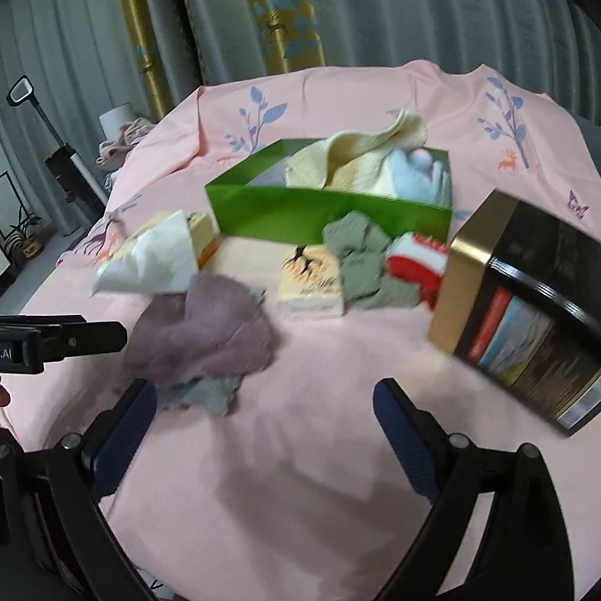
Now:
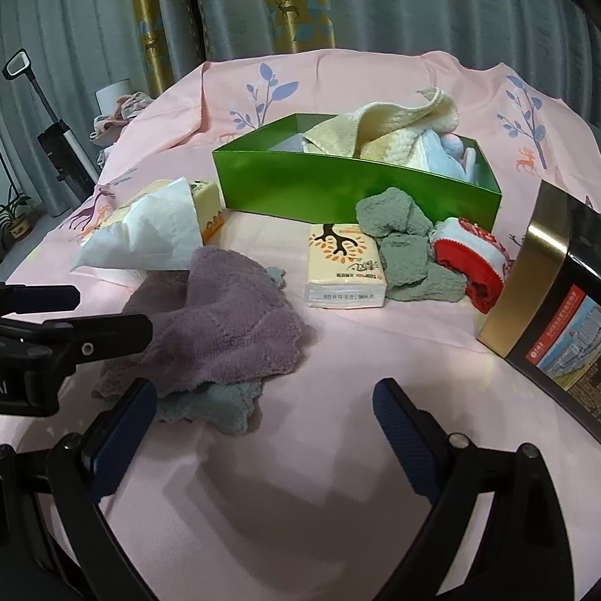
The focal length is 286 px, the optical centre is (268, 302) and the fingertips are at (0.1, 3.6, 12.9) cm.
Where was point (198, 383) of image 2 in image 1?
[190, 379]
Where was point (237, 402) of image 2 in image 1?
[220, 392]
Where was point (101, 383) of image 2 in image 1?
[119, 381]
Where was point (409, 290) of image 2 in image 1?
[366, 300]
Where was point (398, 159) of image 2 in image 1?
[366, 181]
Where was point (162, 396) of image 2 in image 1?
[163, 390]
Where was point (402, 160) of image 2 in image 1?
[370, 182]
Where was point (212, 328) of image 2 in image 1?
[202, 337]
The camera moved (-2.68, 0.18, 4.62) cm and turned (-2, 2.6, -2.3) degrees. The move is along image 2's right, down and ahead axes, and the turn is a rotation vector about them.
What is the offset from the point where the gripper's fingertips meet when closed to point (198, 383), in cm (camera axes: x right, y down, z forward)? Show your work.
Match in image 1: (190, 379)
Lens distortion: too large to triangulate
Depth by eye ≈ 13.8 cm
Right of the camera ≈ -3.5 cm
Down from the camera ≈ 4.1 cm
Offset = (right, down, depth) − fingertips = (-3.5, 4.1, 13.8) − (0.1, 3.6, 12.9) = (-3.6, 0.5, 0.9) cm
Between the fingers? maybe
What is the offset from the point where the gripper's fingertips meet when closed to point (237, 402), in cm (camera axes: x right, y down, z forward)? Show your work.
Match in image 1: (220, 392)
Lens distortion: small
Corrected for the turn = (220, 392) rotated by (2, -2.6, 2.3) degrees = (204, 380)
Shift in x = 204 − 237 = -33 px
Pixels from centre = 204 − 268 = -64 px
Depth = (focal length × move right − pixels from centre × move ahead) ÷ shift = (286 × (-2.68) − (-64) × 4.62) ÷ (-33) = (-766.48 − (-295.68)) ÷ (-33) = -470.8 ÷ (-33) = 14.3 cm
Right of the camera ≈ -1.6 cm
Down from the camera ≈ 5.2 cm
Offset = (right, down, depth) − fingertips = (-1.6, 5.2, 14.3) − (0.1, 3.6, 12.9) = (-1.7, 1.6, 1.4) cm
Between the fingers? no
